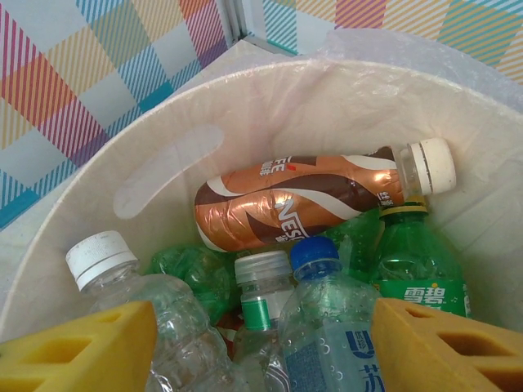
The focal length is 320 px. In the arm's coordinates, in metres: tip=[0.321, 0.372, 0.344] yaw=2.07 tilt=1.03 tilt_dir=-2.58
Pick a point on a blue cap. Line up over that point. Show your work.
Blue cap: at (313, 248)
Where the gripper would land: (283, 358)
Gap right in the picture ≈ 0.023 m
Gap up in the picture ≈ 0.065 m
Picture right, in the arm's axes = (cos(yaw), sin(yaw)) = (cos(2.07), sin(2.07)) = (-0.479, 0.878)
Picture up, in the arm's axes = (-sin(yaw), cos(yaw)) = (-0.878, -0.479)
Move = gap right × picture right + gap up × picture up = 0.023 × (-0.479, 0.878) + 0.065 × (-0.878, -0.479) = (-0.068, -0.011) m
Goal = tip + move = (0.321, 0.372) + (-0.068, -0.011) = (0.253, 0.361) m
Distance to move = √((-0.068)² + (-0.011)²) = 0.069 m
Already lined up (within 0.02 m)? 0.069 ≥ 0.02, so no
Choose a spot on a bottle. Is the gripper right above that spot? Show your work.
Bottle: at (324, 328)
Where the gripper would land: (283, 358)
Gap right in the picture ≈ 0.022 m
Gap up in the picture ≈ 0.012 m
Picture right, in the arm's axes = (cos(yaw), sin(yaw)) = (cos(2.07), sin(2.07)) = (-0.479, 0.878)
Picture up, in the arm's axes = (-sin(yaw), cos(yaw)) = (-0.878, -0.479)
Move = gap right × picture right + gap up × picture up = 0.022 × (-0.479, 0.878) + 0.012 × (-0.878, -0.479) = (-0.021, 0.014) m
Goal = tip + move = (0.321, 0.372) + (-0.021, 0.014) = (0.300, 0.386) m
Distance to move = √((-0.021)² + 0.014²) = 0.025 m
Lined up (within 0.02 m)? 0.025 ≥ 0.02, so no
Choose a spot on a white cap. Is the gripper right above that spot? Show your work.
White cap: at (104, 251)
Where the gripper would land: (283, 358)
Gap right in the picture ≈ -0.087 m
Gap up in the picture ≈ 0.044 m
Picture right, in the arm's axes = (cos(yaw), sin(yaw)) = (cos(2.07), sin(2.07)) = (-0.479, 0.878)
Picture up, in the arm's axes = (-sin(yaw), cos(yaw)) = (-0.878, -0.479)
Move = gap right × picture right + gap up × picture up = -0.087 × (-0.479, 0.878) + 0.044 × (-0.878, -0.479) = (0.003, -0.097) m
Goal = tip + move = (0.321, 0.372) + (0.003, -0.097) = (0.324, 0.275) m
Distance to move = √(0.003² + (-0.097)²) = 0.097 m
Lined up (within 0.02 m)? 0.097 ≥ 0.02, so no
